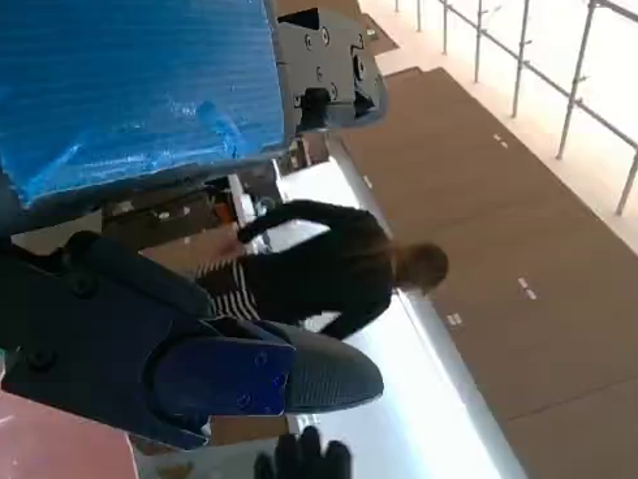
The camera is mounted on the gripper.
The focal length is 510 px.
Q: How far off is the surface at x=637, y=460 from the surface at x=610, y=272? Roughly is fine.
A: 3 ft
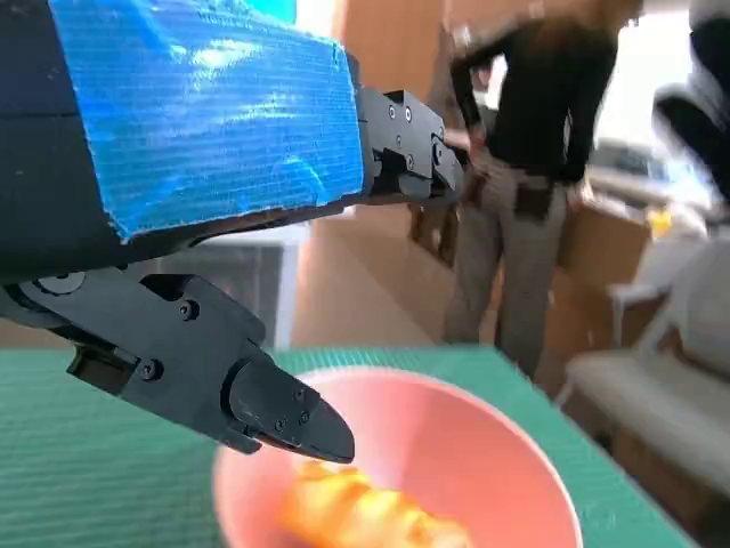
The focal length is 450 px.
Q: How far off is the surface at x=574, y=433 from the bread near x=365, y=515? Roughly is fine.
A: 1 ft
